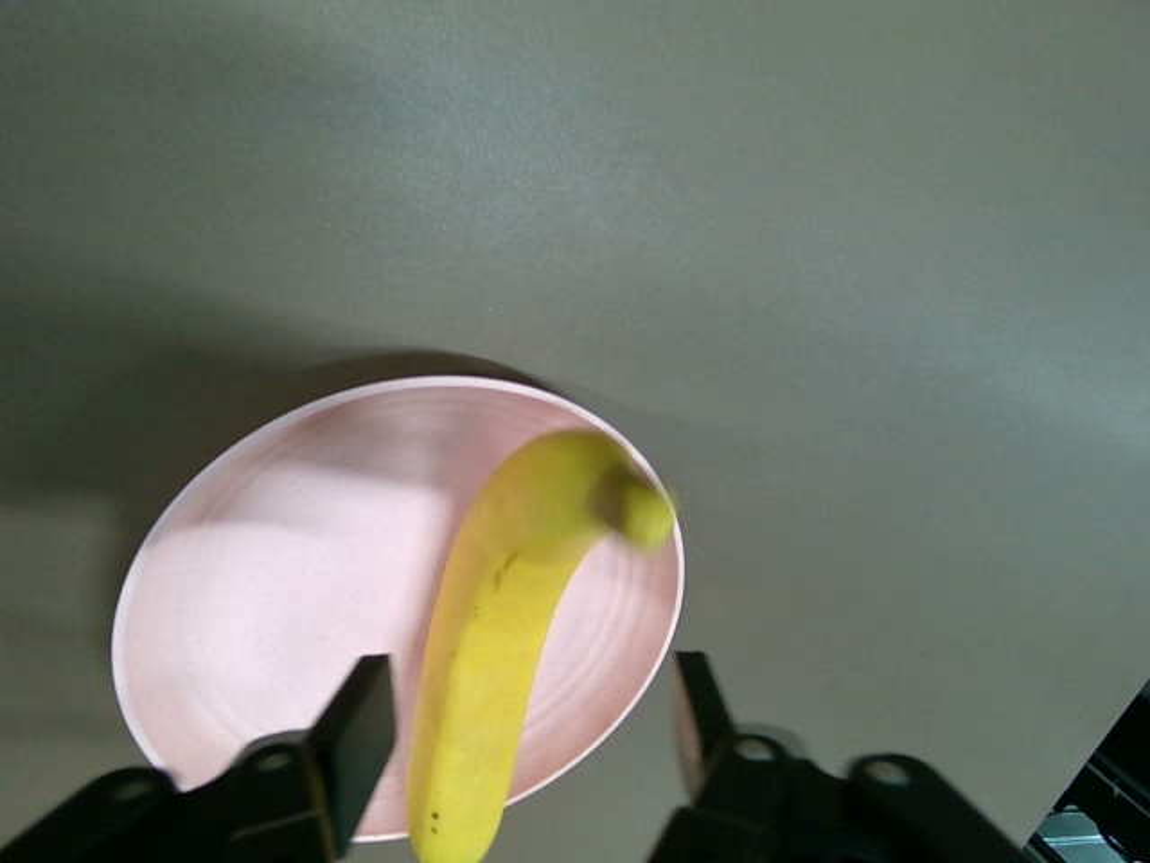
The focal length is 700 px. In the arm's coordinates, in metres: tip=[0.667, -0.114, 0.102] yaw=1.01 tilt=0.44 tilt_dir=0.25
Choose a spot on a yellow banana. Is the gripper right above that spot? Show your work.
Yellow banana: at (511, 630)
Going straight down, the gripper lands at: (462, 512)
Gap right in the picture ≈ 0.007 m
Gap up in the picture ≈ -0.028 m
Picture right, in the arm's axes = (cos(yaw), sin(yaw)) = (cos(1.01), sin(1.01)) = (0.532, 0.847)
Picture up, in the arm's axes = (-sin(yaw), cos(yaw)) = (-0.847, 0.532)
Move = gap right × picture right + gap up × picture up = 0.007 × (0.532, 0.847) + (-0.028) × (-0.847, 0.532) = (0.027, -0.009) m
New position = tip + move = (0.667, -0.114) + (0.027, -0.009) = (0.694, -0.123) m
Distance to move = √(0.027² + (-0.009)²) = 0.028 m
Lined up (within 0.02 m)? 0.028 ≥ 0.02, so no
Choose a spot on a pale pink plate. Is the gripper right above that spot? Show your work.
Pale pink plate: at (270, 556)
Going straight down, the gripper lands at: (462, 512)
Gap right in the picture ≈ -0.063 m
Gap up in the picture ≈ -0.005 m
Picture right, in the arm's axes = (cos(yaw), sin(yaw)) = (cos(1.01), sin(1.01)) = (0.532, 0.847)
Picture up, in the arm's axes = (-sin(yaw), cos(yaw)) = (-0.847, 0.532)
Move = gap right × picture right + gap up × picture up = -0.063 × (0.532, 0.847) + (-0.005) × (-0.847, 0.532) = (-0.029, -0.056) m
New position = tip + move = (0.667, -0.114) + (-0.029, -0.056) = (0.638, -0.170) m
Distance to move = √((-0.029)² + (-0.056)²) = 0.063 m
Lined up (within 0.02 m)? 0.063 ≥ 0.02, so no
